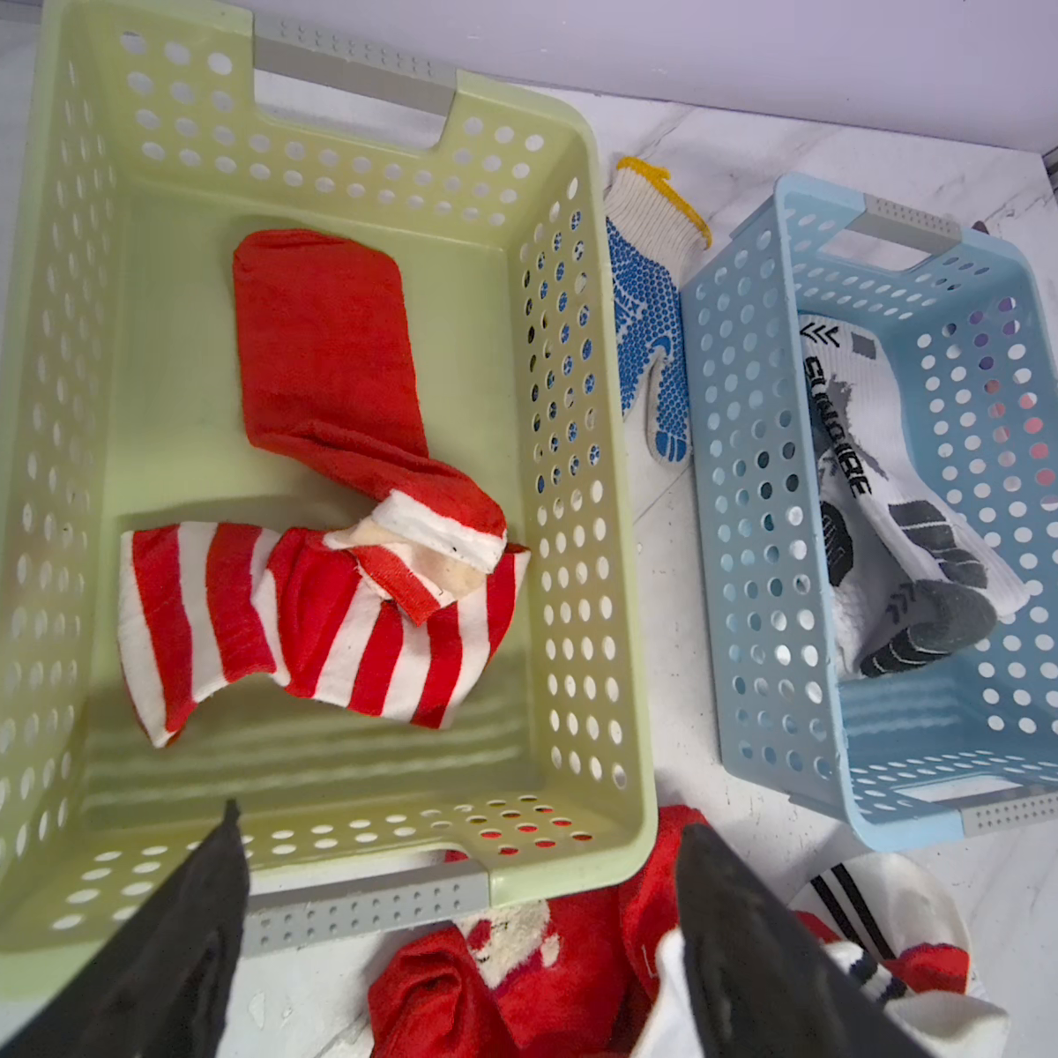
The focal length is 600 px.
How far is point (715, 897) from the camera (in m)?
0.084
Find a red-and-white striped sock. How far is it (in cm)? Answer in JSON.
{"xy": [240, 600], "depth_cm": 21.3}
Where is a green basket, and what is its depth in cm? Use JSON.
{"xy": [163, 167], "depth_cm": 26.8}
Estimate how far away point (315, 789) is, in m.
0.254
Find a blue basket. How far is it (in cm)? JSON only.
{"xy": [992, 740], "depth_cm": 36.5}
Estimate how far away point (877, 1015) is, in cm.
6.2
